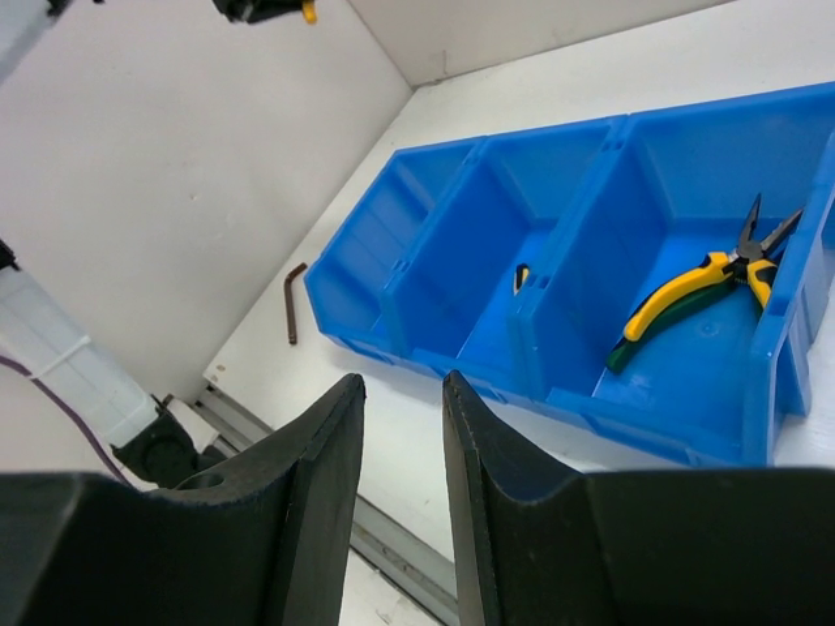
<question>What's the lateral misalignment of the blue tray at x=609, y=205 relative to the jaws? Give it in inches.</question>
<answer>5.9 inches right</answer>
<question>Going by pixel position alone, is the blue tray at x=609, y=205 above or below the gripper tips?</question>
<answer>above</answer>
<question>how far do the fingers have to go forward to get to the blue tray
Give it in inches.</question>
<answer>9.2 inches</answer>
